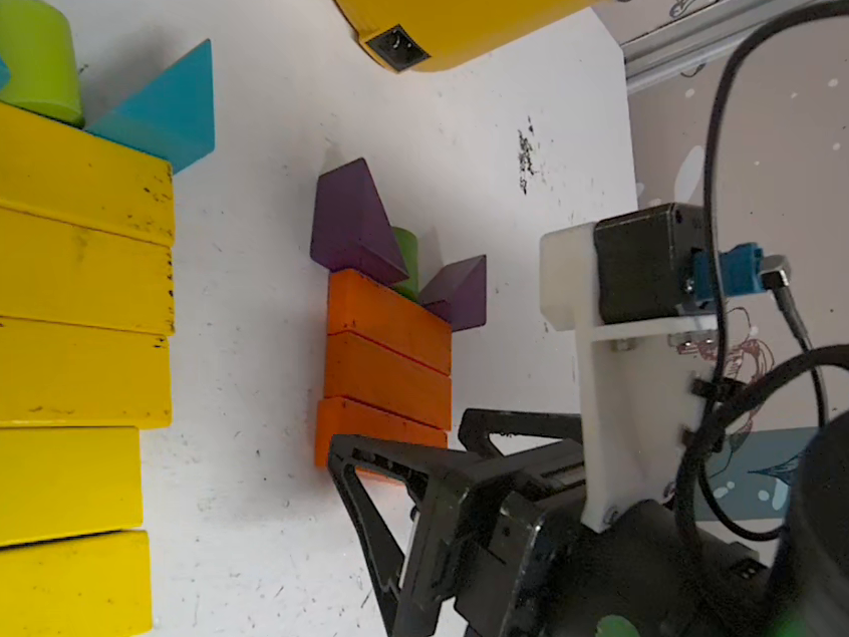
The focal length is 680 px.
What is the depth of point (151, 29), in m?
0.261
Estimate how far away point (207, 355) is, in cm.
26.3
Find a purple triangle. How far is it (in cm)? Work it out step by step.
Position in the image: (352, 241)
Edge pixels: (326, 173), (362, 272)
Size in pixels = √((362 - 326)² + (272 - 173)²) = 105 px
Real size ≈ 4.9 cm
Distance = focal length × real size / size in pixels = 680 × 4.9 / 105 = 31.7 cm
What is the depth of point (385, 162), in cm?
37.4
